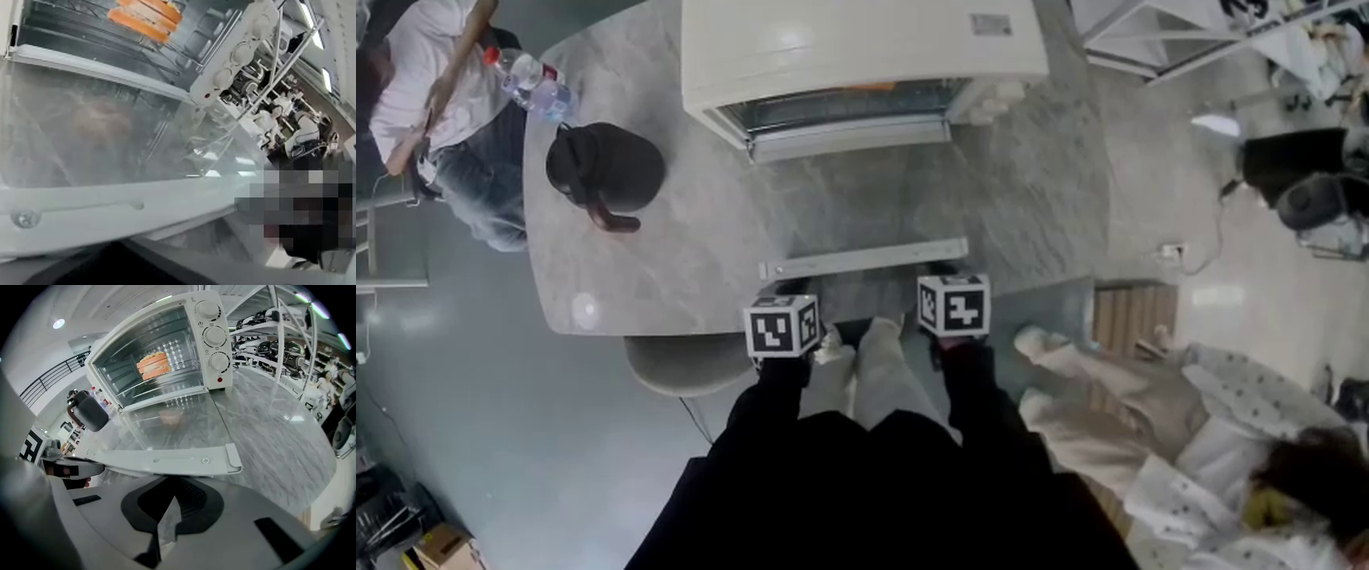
1. Where along the depth axis is the surface at <45, 169>, counting from the camera? Give it in centimetres. Leave out the unit.
10.9
2. Where along the depth axis is the surface at <76, 106>, counting from the camera? Give it in centimetres. Leave out the unit.
18.0
3. Where along the depth axis is the surface at <85, 123>, counting from the camera? Give it in centimetres. Leave out the unit.
17.2
